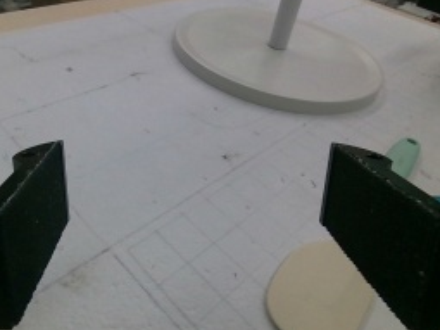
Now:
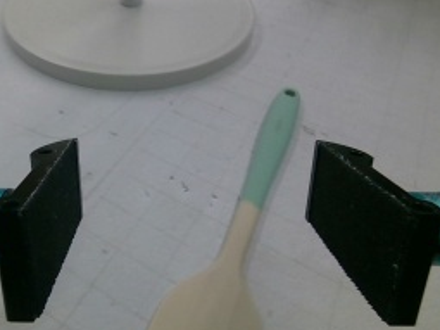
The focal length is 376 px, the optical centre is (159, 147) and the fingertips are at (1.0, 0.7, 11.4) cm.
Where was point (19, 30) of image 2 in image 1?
[187, 45]
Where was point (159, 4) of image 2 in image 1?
[300, 53]
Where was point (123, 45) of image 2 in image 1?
[268, 74]
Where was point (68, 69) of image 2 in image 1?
[225, 80]
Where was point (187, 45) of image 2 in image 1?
[322, 86]
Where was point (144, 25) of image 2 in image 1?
[286, 64]
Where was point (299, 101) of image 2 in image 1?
[419, 150]
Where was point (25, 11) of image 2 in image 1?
[191, 33]
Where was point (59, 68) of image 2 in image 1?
[218, 77]
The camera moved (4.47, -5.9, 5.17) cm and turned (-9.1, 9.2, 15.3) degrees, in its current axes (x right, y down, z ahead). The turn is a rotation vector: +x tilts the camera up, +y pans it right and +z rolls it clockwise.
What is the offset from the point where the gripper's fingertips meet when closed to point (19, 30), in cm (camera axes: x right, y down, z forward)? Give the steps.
Match in image 1: (187, 45)
Lens distortion: small
Without the rotation = (187, 45) rotated by (9.1, -9.2, -15.3) degrees = (89, -19)
Disparity in x = 89 - 19 = 70 px
Pixels from centre = 89 - 159 = -70 px
Depth = (focal length × move right - pixels from centre × move ahead) / disparity = (376 × 4.47 - (-70) × 5.17) / 70 = (1680.72 - (-361.9)) / 70 = 2042.62 / 70 = 29.2 cm
Right of the camera = (x - centre x) × depth / focal length = (19 - 159) × 29.2 / 376 = -10.9 cm
Down from the camera = (y - centre y) × depth / focal length = (30 - 147) × 29.2 / 376 = -9.1 cm
Offset = (right, down, depth) - fingertips = (-10.9, -9.1, 29.2) - (1.0, 0.7, 11.4) = (-11.9, -9.8, 17.8) cm
If I closed now, would that point be between the fingertips? no
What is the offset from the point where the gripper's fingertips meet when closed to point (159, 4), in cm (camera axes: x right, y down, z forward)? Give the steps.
Match in image 1: (300, 53)
Lens distortion: small
Without the rotation = (300, 53) rotated by (9.1, -9.2, -15.3) degrees = (204, -35)
Disparity in x = 204 - 159 = 45 px
Pixels from centre = 204 - 159 = 45 px
Depth = (focal length × move right - pixels from centre × move ahead) / disparity = (376 × 4.47 - 45 × 5.17) / 45 = (1680.72 - 232.65) / 45 = 1448.07 / 45 = 32.2 cm
Right of the camera = (x - centre x) × depth / focal length = (159 - 159) × 32.2 / 376 = 0.0 cm
Down from the camera = (y - centre y) × depth / focal length = (4 - 147) × 32.2 / 376 = -12.2 cm
Offset = (right, down, depth) - fingertips = (0.0, -12.2, 32.2) - (1.0, 0.7, 11.4) = (-1.0, -12.9, 20.8) cm
If I closed now, would that point be between the fingertips? no
